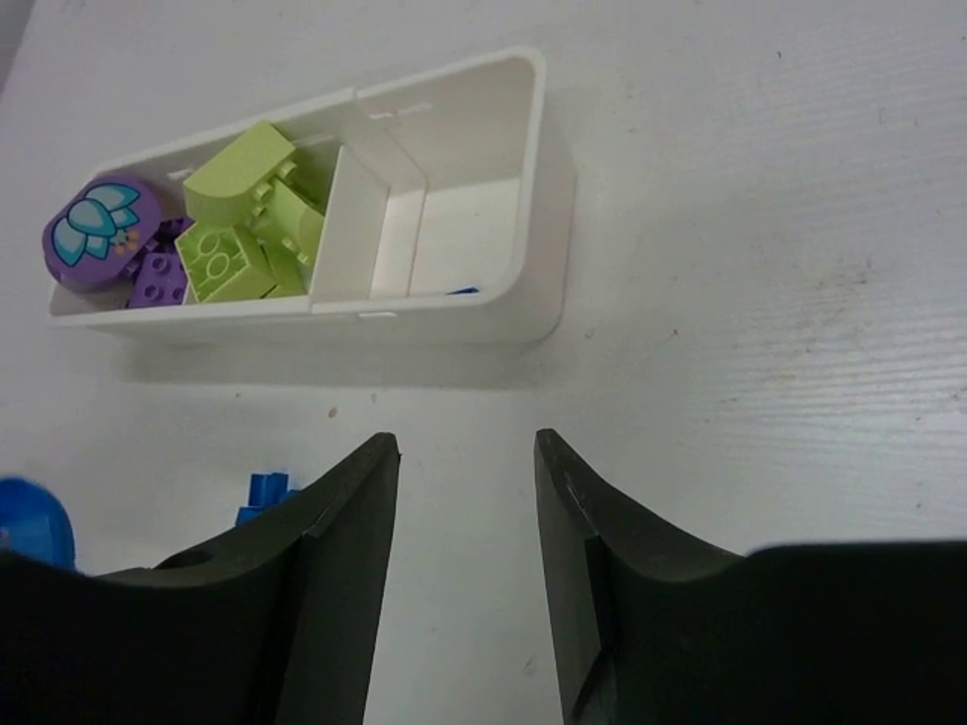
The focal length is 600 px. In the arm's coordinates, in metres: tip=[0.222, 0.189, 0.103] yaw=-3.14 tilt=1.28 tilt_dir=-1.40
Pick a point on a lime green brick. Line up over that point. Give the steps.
Lime green brick: at (227, 265)
Spot straight below the gripper: (583, 490)
Gap right in the picture ≈ -0.150 m
Gap up in the picture ≈ 0.111 m
Picture right, in the arm's axes = (cos(yaw), sin(yaw)) = (cos(-3.14), sin(-3.14)) = (-1.000, -0.002)
Picture up, in the arm's axes = (-sin(yaw), cos(yaw)) = (0.002, -1.000)
Move = gap right * picture right + gap up * picture up = -0.150 * (-1.000, -0.002) + 0.111 * (0.002, -1.000) = (0.150, -0.111) m
Goal = tip + move = (0.222, 0.189) + (0.150, -0.111) = (0.372, 0.078) m
Length of the move = sqrt(0.150^2 + (-0.111)^2) = 0.187 m
Already lined up (within 0.02 m)? 0.187 >= 0.02, so no
